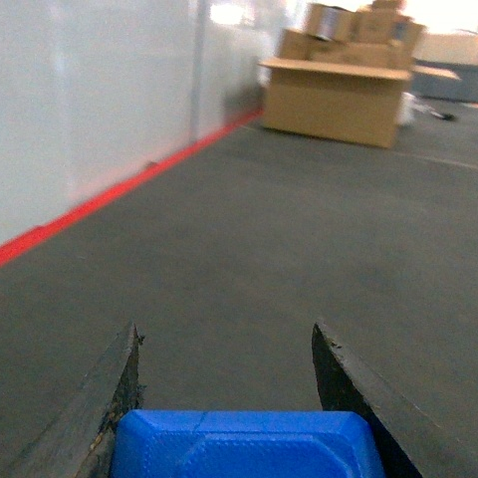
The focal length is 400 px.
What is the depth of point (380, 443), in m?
0.066
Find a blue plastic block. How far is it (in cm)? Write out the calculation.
Position in the image: (158, 443)
Edge pixels: (116, 444), (373, 444)
Size in the image = 373 − 116 = 257 px
True size ≈ 4.3 cm
Distance = focal length × true size ÷ size in the image = 400 × 4.3 ÷ 257 = 6.7 cm
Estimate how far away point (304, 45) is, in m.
1.422
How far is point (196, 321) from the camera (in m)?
0.530
